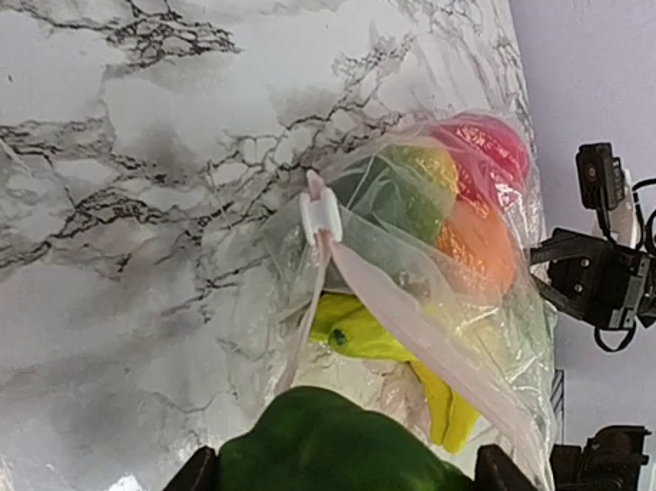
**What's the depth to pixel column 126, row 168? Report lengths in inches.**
around 6.6 inches

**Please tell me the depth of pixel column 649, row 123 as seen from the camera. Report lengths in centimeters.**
around 57.3 centimeters

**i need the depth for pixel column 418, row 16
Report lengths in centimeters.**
around 37.0 centimeters

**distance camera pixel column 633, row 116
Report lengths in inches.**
around 23.0 inches

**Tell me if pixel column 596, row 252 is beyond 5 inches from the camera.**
yep

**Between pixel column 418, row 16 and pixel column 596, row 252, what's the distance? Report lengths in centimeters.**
around 24.2 centimeters

